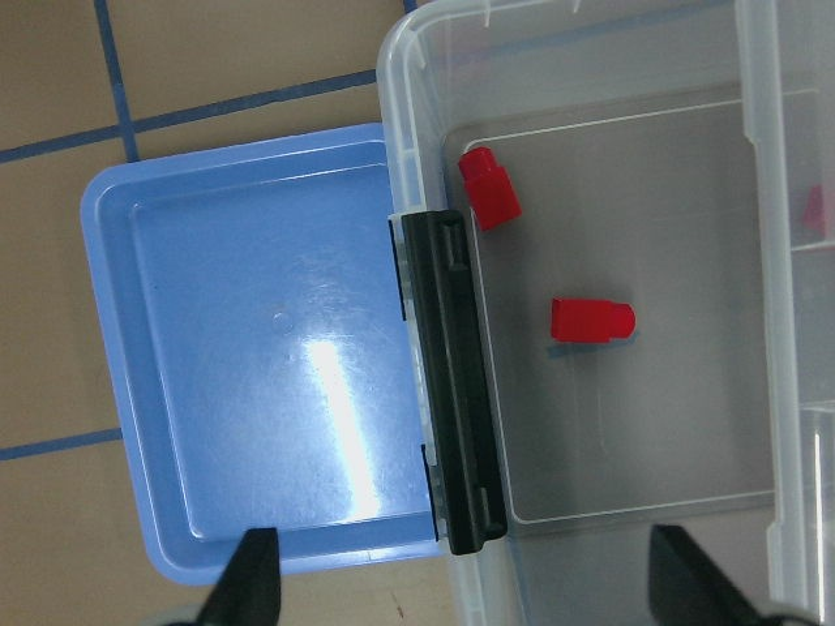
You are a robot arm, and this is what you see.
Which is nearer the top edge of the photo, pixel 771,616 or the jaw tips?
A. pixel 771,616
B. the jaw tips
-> B
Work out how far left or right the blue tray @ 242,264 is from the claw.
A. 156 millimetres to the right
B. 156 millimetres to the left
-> B
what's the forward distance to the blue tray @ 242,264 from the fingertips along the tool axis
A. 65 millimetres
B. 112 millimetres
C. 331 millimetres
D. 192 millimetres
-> C
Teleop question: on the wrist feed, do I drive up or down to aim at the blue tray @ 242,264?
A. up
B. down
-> A
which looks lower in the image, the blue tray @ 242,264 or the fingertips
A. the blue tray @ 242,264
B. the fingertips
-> B
